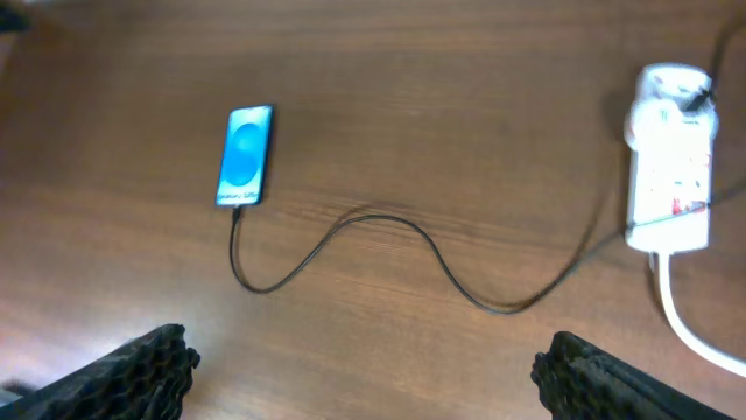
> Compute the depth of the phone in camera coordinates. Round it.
About 59 cm.
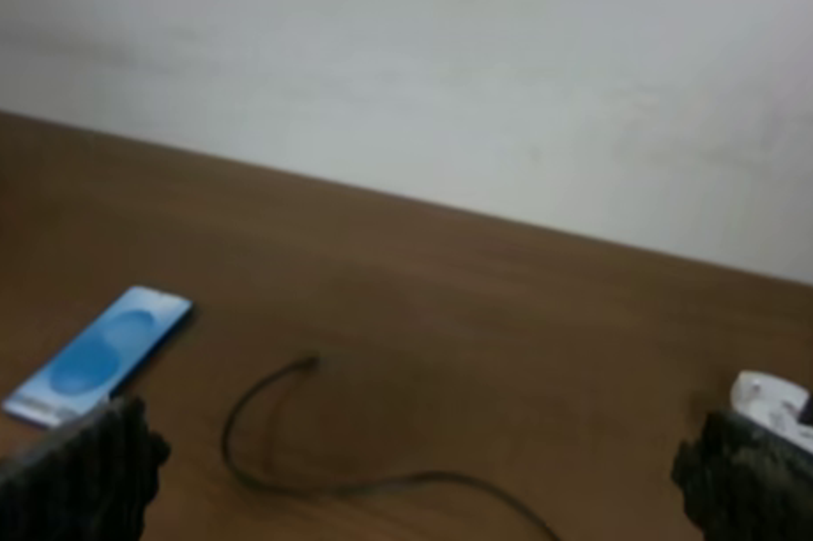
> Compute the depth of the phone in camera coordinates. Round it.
About 48 cm.
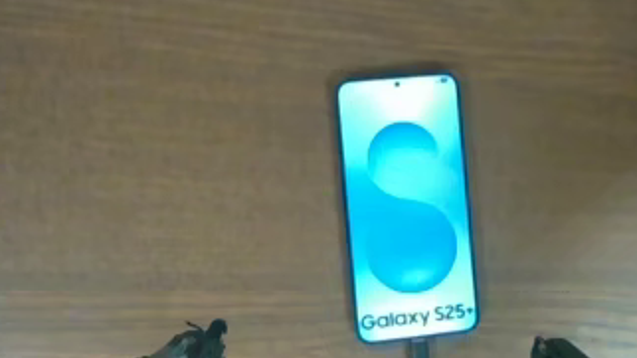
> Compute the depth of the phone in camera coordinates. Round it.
About 39 cm.
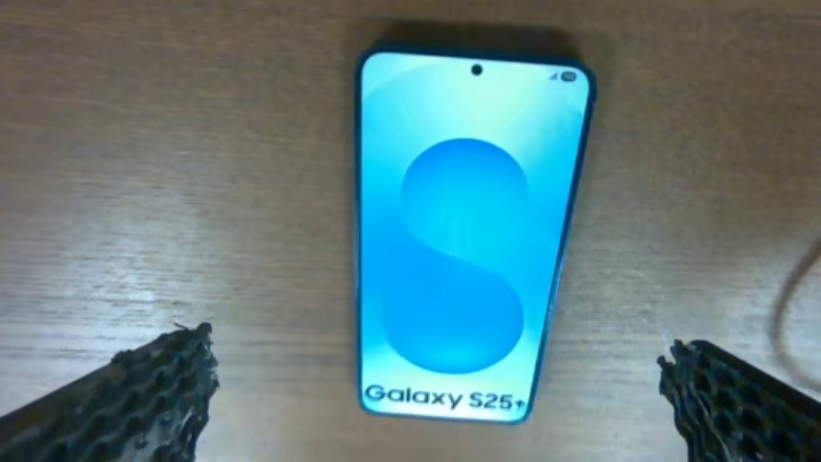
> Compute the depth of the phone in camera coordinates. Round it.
About 17 cm.
